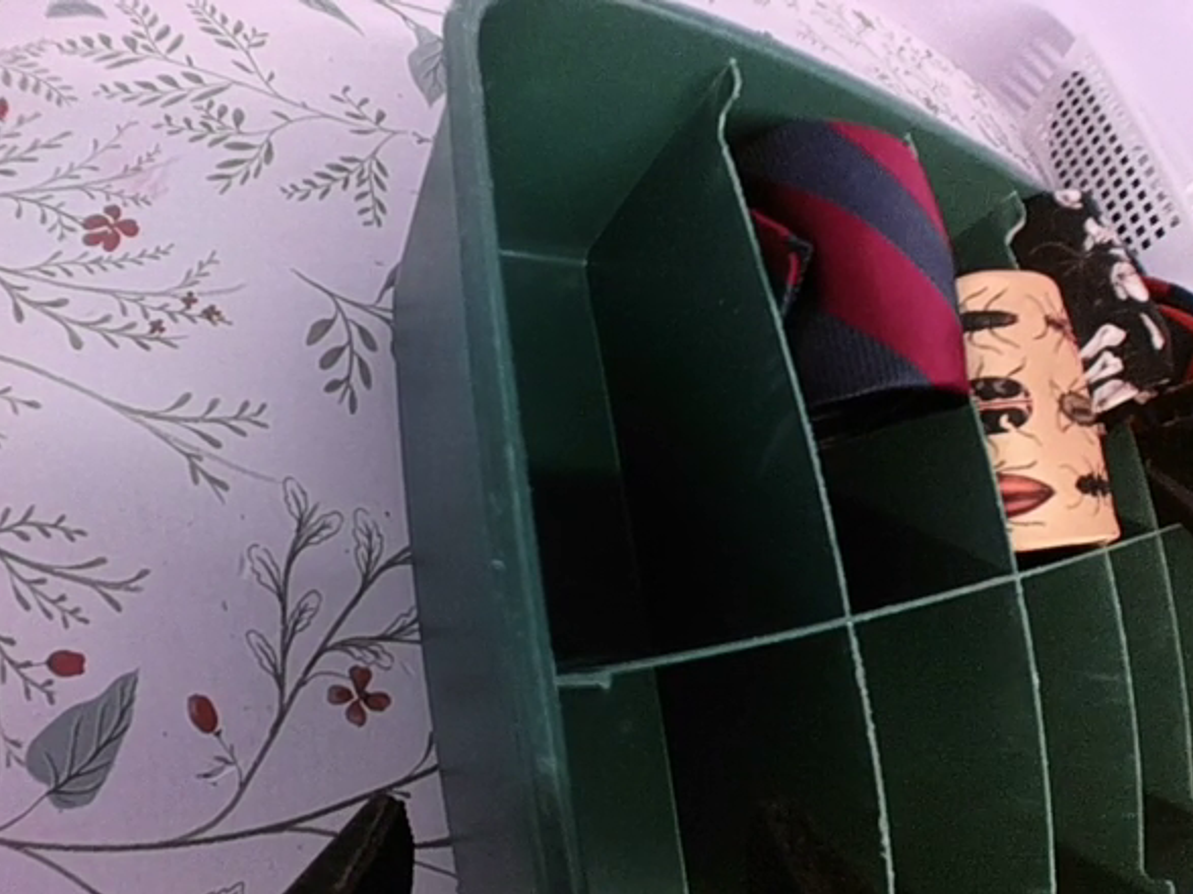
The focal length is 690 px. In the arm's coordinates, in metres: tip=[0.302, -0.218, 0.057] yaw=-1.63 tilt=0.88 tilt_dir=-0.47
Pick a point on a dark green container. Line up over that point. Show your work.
Dark green container: at (696, 618)
Spot straight below the gripper: (479, 792)
Gap right in the image ≈ 0.040 m
Gap up in the image ≈ 0.037 m
Image right, in the arm's axes = (cos(yaw), sin(yaw)) = (cos(-1.63), sin(-1.63)) = (-0.059, -0.998)
Image up, in the arm's axes = (-sin(yaw), cos(yaw)) = (0.998, -0.059)
Move = gap right × image right + gap up × image up = 0.040 × (-0.059, -0.998) + 0.037 × (0.998, -0.059) = (0.035, -0.042) m
Goal = tip + move = (0.302, -0.218) + (0.035, -0.042) = (0.337, -0.260) m
Distance to move = √(0.035² + (-0.042)²) = 0.055 m
Lined up before moving (within 0.02 m)? 0.055 ≥ 0.02, so no
